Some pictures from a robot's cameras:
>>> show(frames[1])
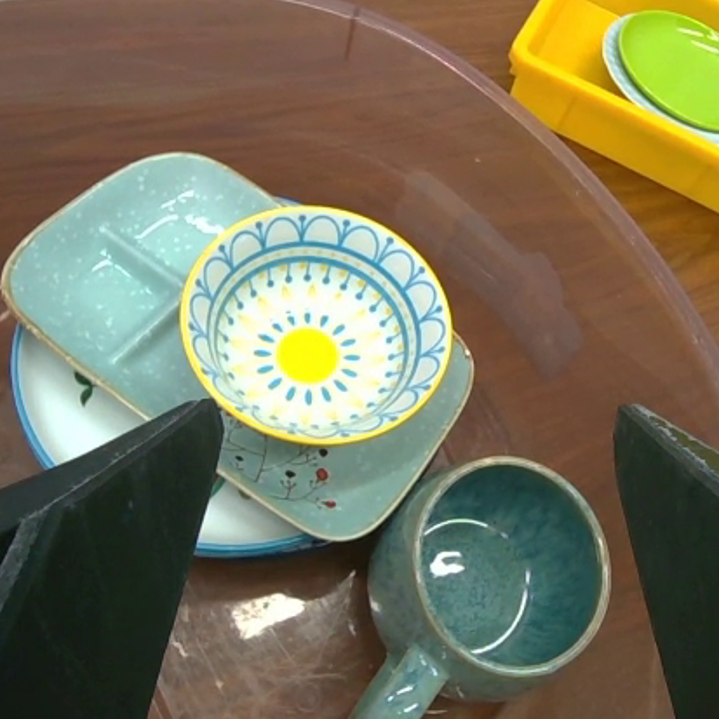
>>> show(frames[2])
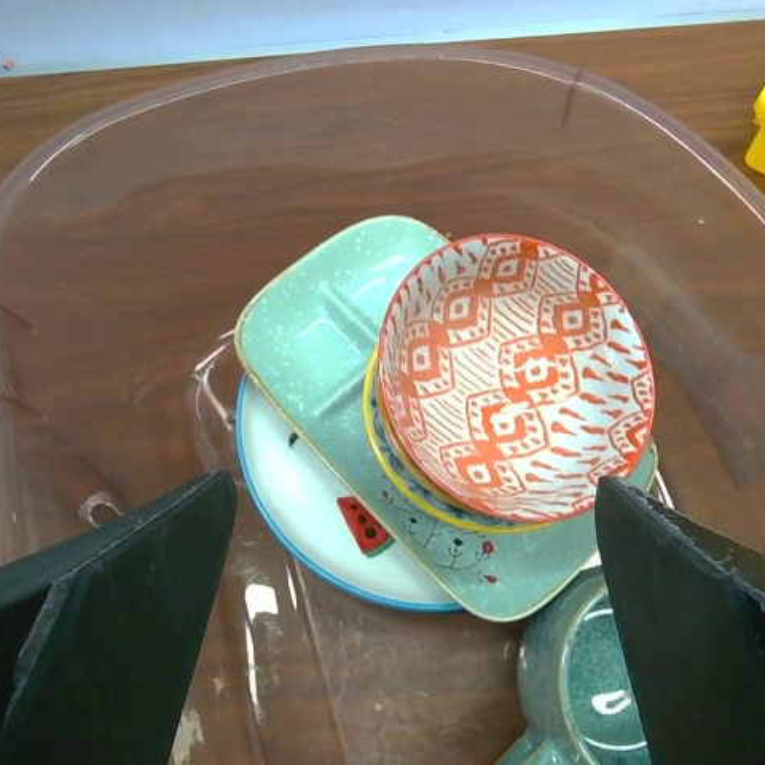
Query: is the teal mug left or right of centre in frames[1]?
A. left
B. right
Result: B
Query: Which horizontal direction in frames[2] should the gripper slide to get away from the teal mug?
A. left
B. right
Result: A
